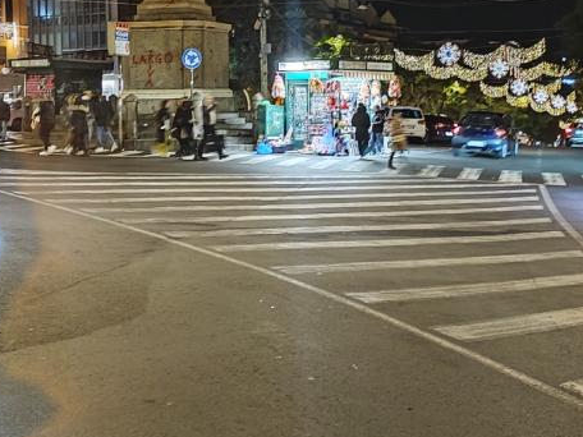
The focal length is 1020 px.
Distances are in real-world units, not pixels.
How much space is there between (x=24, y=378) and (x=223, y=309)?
2598mm

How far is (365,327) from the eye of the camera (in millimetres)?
8519

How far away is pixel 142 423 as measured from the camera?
598cm

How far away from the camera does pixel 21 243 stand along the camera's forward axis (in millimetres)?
13168

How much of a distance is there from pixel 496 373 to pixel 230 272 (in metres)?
4.55

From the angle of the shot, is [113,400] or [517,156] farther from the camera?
[517,156]

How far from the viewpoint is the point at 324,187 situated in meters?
21.9

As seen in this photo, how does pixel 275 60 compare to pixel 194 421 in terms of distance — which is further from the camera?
pixel 275 60

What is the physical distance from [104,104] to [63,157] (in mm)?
3316

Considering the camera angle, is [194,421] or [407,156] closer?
[194,421]

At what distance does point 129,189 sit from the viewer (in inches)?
812

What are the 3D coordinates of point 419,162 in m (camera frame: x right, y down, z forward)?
(3.90, -1.70, 30.92)

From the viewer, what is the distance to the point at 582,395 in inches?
261

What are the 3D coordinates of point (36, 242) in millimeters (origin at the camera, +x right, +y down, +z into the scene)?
(-3300, 294, 13292)

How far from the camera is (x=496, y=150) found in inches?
1400

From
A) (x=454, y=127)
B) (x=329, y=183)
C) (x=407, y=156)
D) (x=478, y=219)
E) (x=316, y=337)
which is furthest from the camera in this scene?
(x=454, y=127)

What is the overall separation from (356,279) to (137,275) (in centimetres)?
232

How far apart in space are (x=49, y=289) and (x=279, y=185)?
12.0 metres

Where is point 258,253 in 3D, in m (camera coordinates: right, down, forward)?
(-0.40, 0.42, 12.53)

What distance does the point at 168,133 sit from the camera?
32.0m

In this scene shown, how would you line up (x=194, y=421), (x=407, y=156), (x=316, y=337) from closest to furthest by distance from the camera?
1. (x=194, y=421)
2. (x=316, y=337)
3. (x=407, y=156)

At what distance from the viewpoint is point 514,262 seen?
12126 mm

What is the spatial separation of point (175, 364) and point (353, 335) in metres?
1.62
